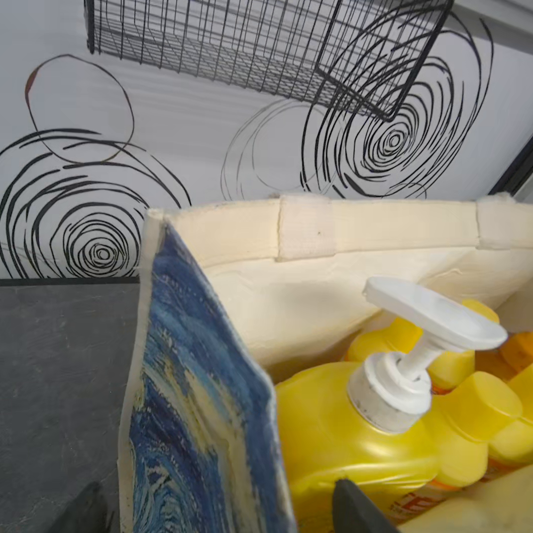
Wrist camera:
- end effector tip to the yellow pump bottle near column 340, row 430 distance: 0.10 m
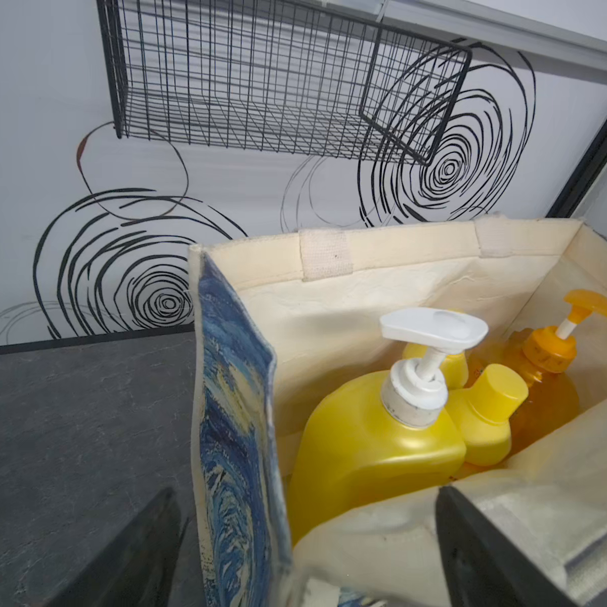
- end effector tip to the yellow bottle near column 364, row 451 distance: 0.11 m
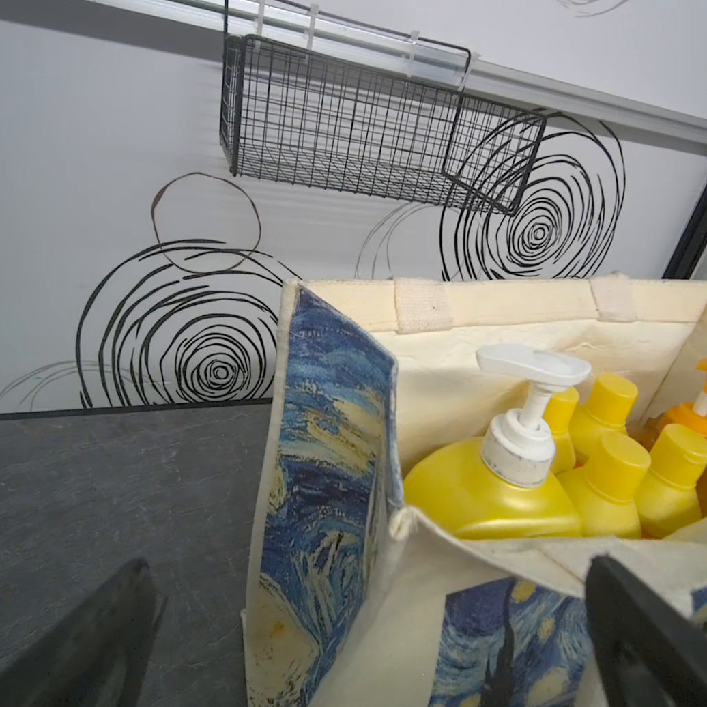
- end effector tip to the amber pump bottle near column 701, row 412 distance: 0.33 m
